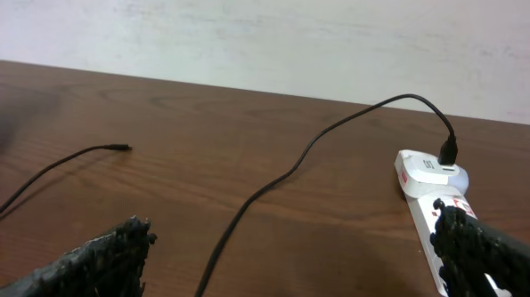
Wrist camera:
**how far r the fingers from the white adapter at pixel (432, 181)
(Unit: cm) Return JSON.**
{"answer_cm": 27.0}

